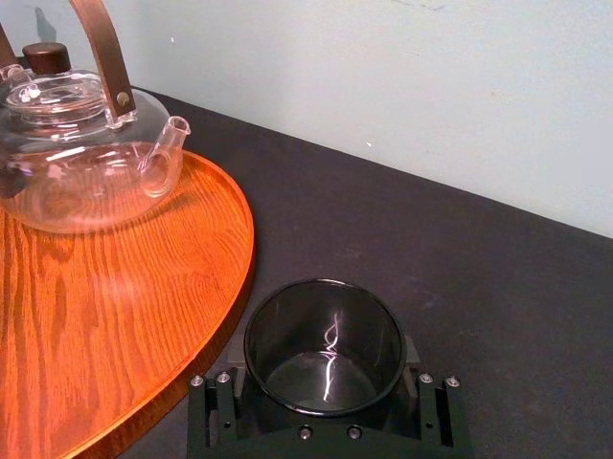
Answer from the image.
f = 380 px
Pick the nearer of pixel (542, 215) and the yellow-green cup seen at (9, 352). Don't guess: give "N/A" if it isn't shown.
N/A
Measured from the camera, is pixel (173, 109) farther than pixel (377, 315)? Yes or no?
yes
quick q: pixel (535, 338) farther from cam than pixel (155, 138)? Yes or no?
no
